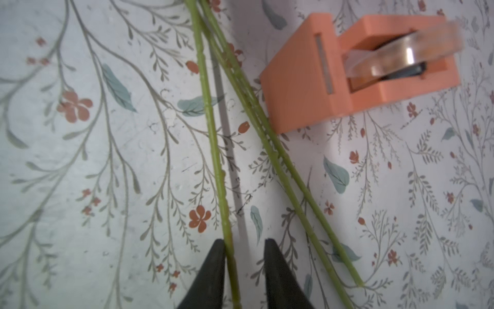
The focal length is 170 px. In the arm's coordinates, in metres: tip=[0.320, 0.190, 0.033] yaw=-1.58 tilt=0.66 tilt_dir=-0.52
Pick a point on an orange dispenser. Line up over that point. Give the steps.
Orange dispenser: pixel (309, 93)
Going straight down, the gripper lands at: (235, 236)
Gap right in the picture ≈ 0.022 m
Gap up in the picture ≈ 0.076 m
Picture right, in the arm's axes = (cos(yaw), sin(yaw)) = (cos(-1.58), sin(-1.58)) = (-0.009, -1.000)
Picture up, in the arm's axes = (-sin(yaw), cos(yaw)) = (1.000, -0.009)
Move = gap right × picture right + gap up × picture up = 0.022 × (-0.009, -1.000) + 0.076 × (1.000, -0.009) = (0.076, -0.023) m
Target = tip + move = (0.320, 0.190) + (0.076, -0.023) = (0.396, 0.167) m
Length of the move = √(0.076² + (-0.023)²) = 0.079 m
Already lined up (within 0.02 m)? 0.079 ≥ 0.02, so no
